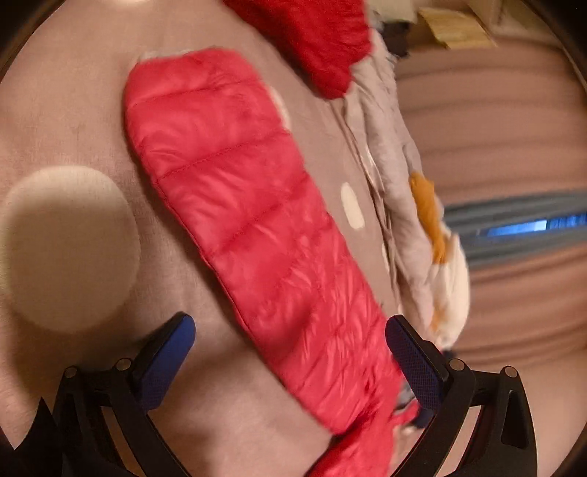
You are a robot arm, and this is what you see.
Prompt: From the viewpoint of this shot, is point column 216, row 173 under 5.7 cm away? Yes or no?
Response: No

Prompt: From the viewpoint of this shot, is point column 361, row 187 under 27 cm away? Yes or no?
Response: No

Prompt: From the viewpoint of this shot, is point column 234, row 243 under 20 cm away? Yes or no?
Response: Yes

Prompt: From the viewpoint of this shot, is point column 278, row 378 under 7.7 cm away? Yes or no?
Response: No

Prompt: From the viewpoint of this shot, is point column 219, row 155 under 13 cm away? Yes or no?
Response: Yes

